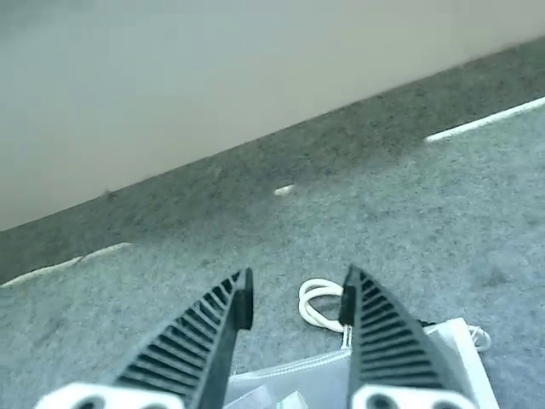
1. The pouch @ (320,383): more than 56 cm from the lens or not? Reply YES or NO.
NO
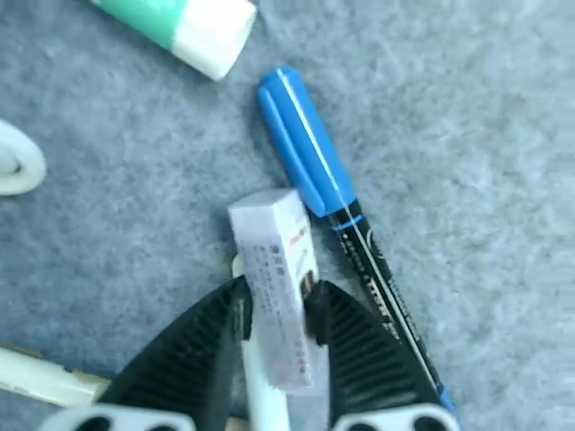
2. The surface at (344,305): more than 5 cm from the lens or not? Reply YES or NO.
YES
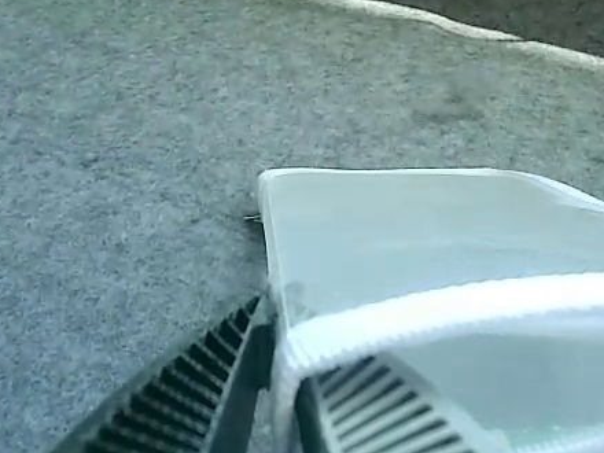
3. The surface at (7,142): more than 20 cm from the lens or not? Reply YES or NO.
YES
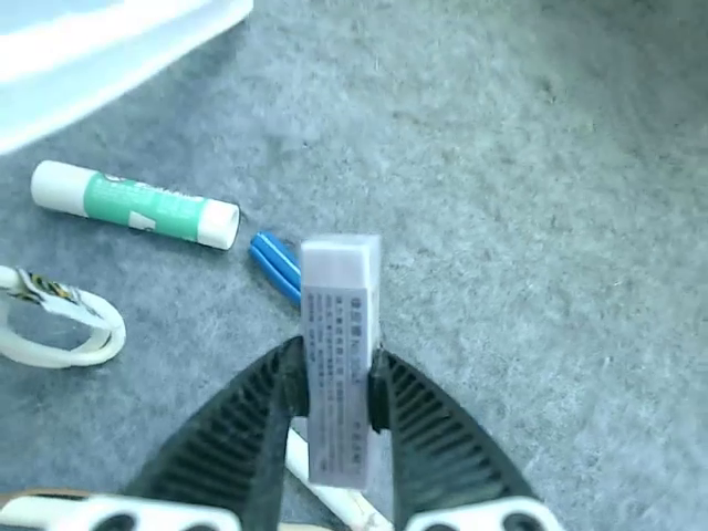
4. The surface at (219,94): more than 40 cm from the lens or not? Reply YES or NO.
NO
